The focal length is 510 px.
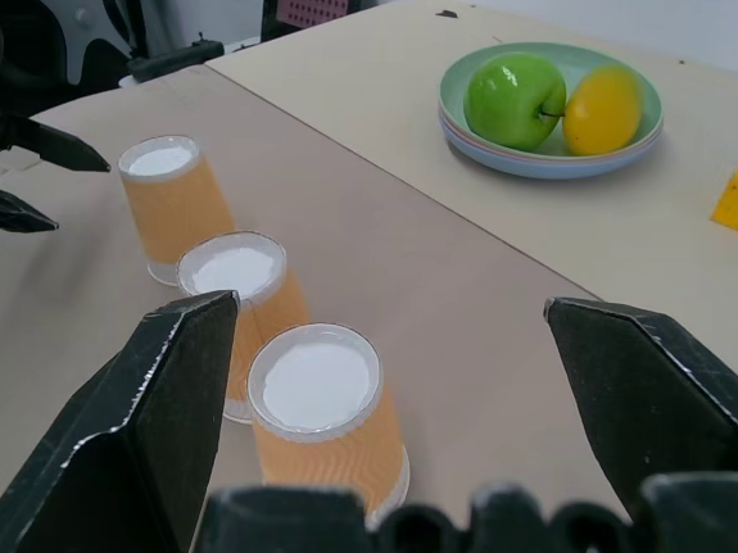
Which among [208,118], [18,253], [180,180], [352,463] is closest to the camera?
[352,463]

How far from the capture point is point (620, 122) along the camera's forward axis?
39.4 cm

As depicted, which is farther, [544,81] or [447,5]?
[447,5]

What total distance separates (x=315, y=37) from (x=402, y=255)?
0.504 meters

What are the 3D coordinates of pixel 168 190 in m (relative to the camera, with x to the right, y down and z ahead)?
(-0.123, -0.053, 0.307)

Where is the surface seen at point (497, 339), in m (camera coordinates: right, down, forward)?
(0.077, 0.038, 0.310)

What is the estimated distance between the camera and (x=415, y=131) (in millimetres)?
509

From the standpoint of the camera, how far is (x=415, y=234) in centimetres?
38.8

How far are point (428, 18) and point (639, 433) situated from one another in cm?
82.7

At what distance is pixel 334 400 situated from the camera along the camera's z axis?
0.177m

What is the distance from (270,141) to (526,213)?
0.258m

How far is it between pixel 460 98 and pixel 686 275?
0.267 m

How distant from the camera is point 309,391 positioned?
181 mm

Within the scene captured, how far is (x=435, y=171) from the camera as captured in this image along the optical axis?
45.2cm

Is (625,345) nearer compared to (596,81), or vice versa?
(625,345)

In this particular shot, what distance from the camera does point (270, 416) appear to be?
0.175 m

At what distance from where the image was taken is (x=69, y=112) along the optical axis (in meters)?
0.574

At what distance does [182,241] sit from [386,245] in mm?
144

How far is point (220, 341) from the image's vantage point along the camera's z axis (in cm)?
9.1

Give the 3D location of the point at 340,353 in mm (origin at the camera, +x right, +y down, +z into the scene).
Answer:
(-11, 29, 192)

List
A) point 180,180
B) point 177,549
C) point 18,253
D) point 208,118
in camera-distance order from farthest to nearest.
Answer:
point 208,118 → point 18,253 → point 180,180 → point 177,549

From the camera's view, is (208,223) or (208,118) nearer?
(208,223)

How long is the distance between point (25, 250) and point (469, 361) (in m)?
0.341
